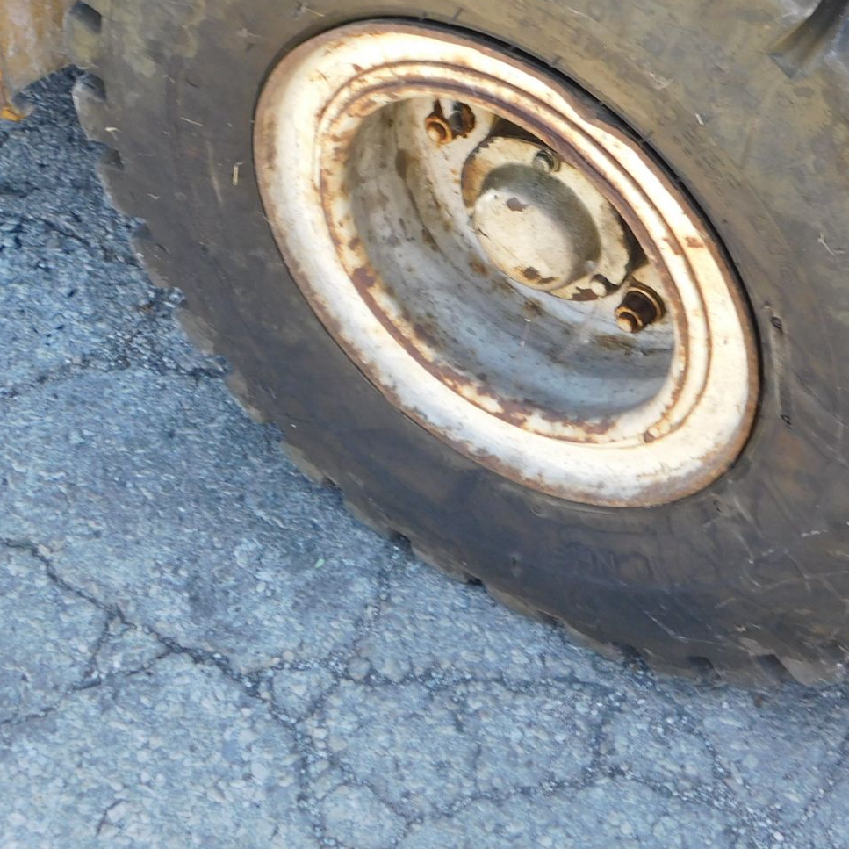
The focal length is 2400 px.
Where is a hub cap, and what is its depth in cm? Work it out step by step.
Pixel: (505, 261)
Endpoints: (285, 59), (723, 467)
Size in the image = sqrt((723 - 285)**2 + (467 - 59)**2) = 599 px
Physical size ~ 43.5 cm
Distance from the camera = focal length * physical size / size in the image = 2400 * 43.5 / 599 = 174.3 cm
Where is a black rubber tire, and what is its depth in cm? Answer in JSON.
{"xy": [700, 61], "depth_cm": 145.6}
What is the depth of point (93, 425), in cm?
204.2
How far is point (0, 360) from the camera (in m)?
2.093
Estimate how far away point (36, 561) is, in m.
1.926
